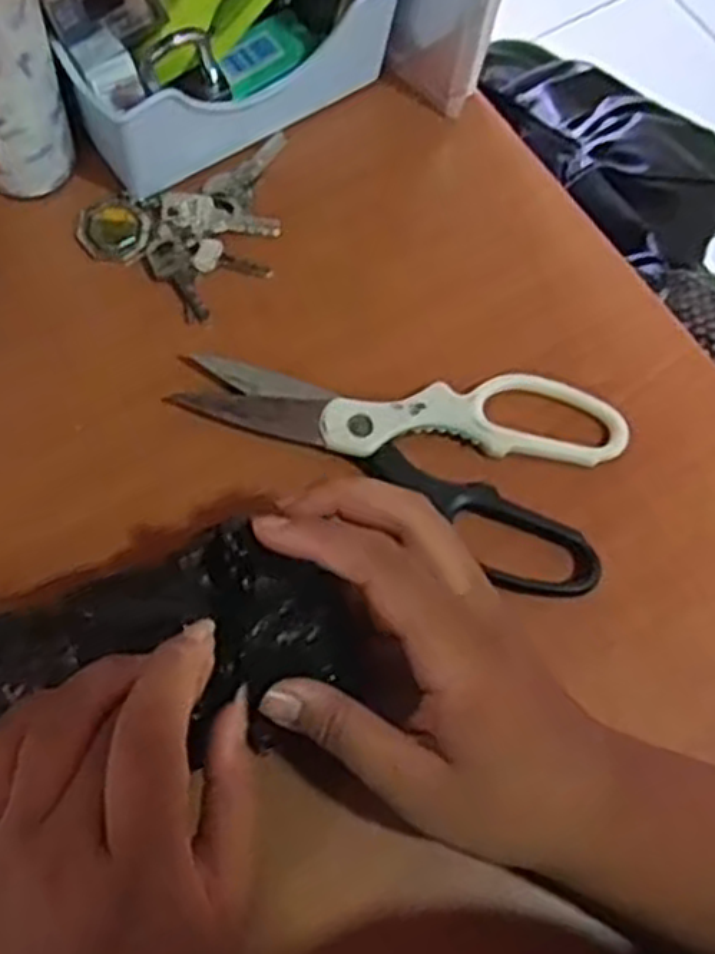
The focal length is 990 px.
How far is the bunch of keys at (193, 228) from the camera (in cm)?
48.3
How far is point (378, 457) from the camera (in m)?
0.435
